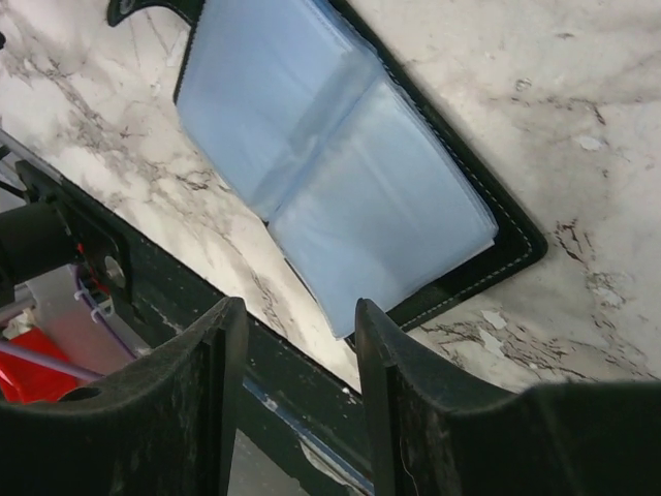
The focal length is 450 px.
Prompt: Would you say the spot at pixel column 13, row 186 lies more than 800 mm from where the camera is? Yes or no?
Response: No.

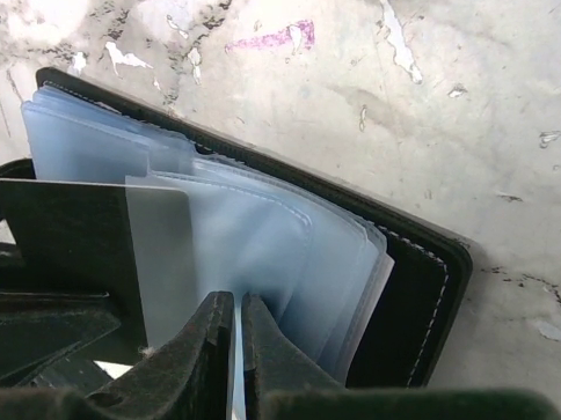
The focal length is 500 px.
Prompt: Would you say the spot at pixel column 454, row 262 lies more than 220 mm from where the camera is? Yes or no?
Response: No.

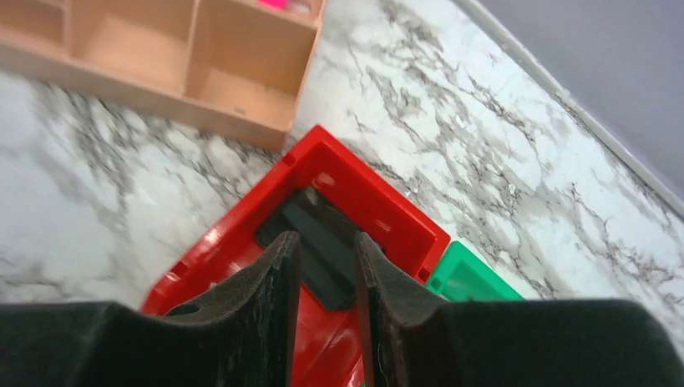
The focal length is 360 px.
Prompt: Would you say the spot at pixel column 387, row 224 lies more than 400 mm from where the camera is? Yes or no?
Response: No.

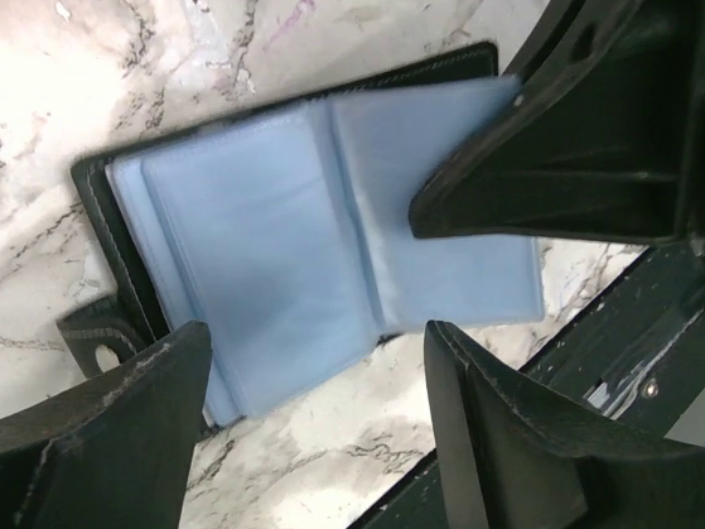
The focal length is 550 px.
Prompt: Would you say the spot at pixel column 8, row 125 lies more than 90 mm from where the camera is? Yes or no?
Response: Yes.

